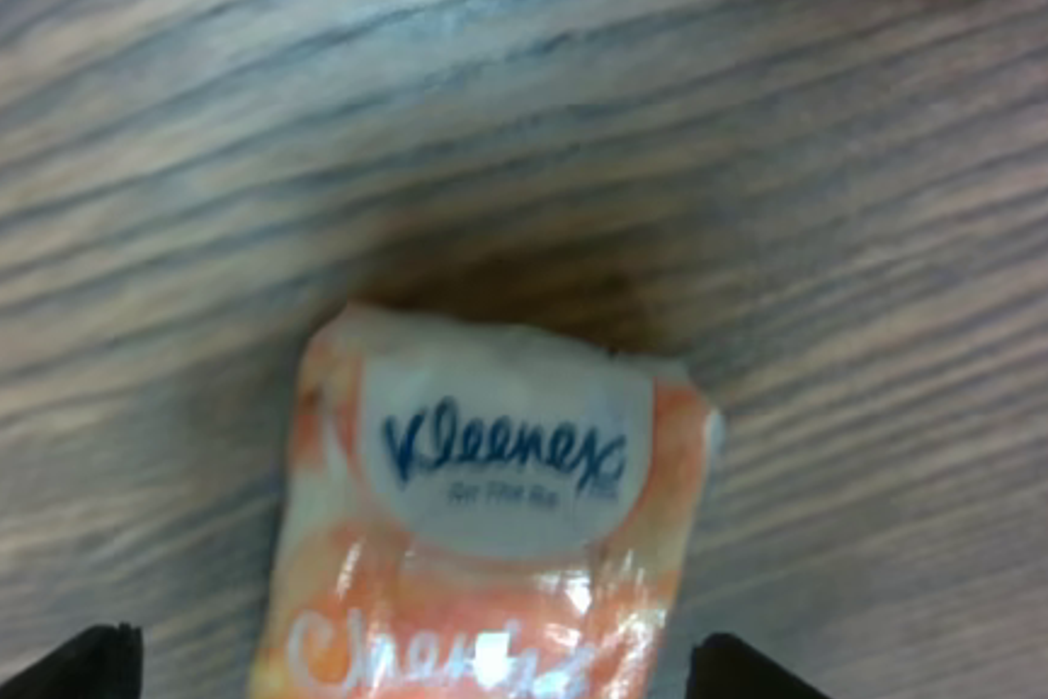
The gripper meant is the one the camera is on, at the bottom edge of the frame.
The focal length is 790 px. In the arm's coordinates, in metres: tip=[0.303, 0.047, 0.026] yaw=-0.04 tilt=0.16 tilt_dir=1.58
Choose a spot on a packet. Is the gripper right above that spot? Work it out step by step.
Packet: pixel (503, 447)
Going straight down, the gripper lands at: (417, 642)
Gap right in the image ≈ 0.011 m
Gap up in the image ≈ 0.026 m
Image right, in the arm's axes = (cos(yaw), sin(yaw)) = (cos(-0.04), sin(-0.04)) = (0.999, -0.040)
Image up, in the arm's axes = (-sin(yaw), cos(yaw)) = (0.040, 0.999)
Move = gap right × image right + gap up × image up = 0.011 × (0.999, -0.040) + 0.026 × (0.040, 0.999) = (0.012, 0.026) m
Target = tip + move = (0.303, 0.047) + (0.012, 0.026) = (0.315, 0.073) m
Length of the move = √(0.012² + 0.026²) = 0.029 m
Lined up (within 0.02 m)? 0.029 ≥ 0.02, so no
